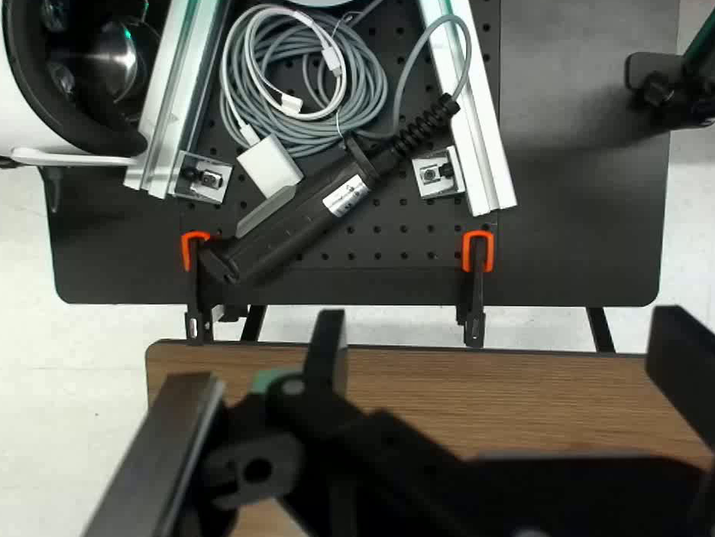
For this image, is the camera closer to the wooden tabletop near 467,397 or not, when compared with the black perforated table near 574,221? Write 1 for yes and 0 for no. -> 0
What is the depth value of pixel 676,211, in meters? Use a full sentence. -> Along the camera's viewing axis, pixel 676,211 is 1.167 meters out.
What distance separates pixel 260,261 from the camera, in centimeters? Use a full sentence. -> The depth of pixel 260,261 is 52.4 centimeters.
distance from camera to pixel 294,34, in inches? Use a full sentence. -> In camera coordinates, pixel 294,34 has a depth of 20.1 inches.
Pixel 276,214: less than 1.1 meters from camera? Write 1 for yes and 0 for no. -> 1
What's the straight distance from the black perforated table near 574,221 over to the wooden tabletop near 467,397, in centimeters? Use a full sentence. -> The real-world distance between the black perforated table near 574,221 and the wooden tabletop near 467,397 is approximately 22.7 centimeters.
